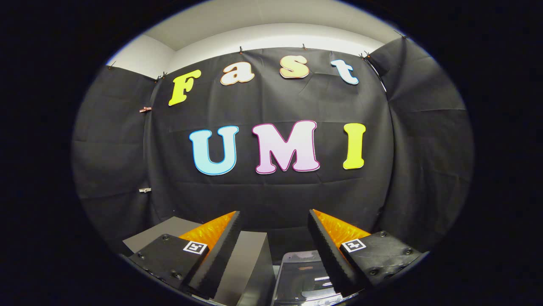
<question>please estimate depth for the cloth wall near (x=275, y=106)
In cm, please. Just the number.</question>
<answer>74.0</answer>
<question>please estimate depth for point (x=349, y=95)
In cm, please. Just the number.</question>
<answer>73.6</answer>
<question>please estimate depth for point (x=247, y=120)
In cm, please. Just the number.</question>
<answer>75.3</answer>
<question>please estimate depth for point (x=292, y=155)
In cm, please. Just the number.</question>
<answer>76.2</answer>
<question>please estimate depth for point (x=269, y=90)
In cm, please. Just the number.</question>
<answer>73.1</answer>
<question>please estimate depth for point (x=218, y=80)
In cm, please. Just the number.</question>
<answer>74.1</answer>
